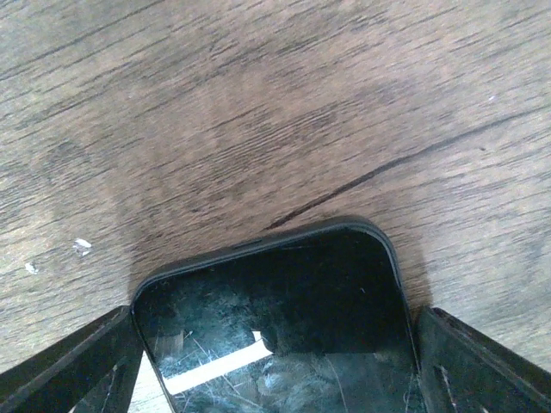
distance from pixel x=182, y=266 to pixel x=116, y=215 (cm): 2.2
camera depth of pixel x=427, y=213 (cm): 8.7
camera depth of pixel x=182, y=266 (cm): 8.9
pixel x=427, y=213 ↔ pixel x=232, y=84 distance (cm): 5.9
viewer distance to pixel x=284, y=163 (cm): 8.5
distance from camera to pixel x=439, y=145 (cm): 8.3
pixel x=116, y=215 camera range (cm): 8.9
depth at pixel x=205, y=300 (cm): 8.8
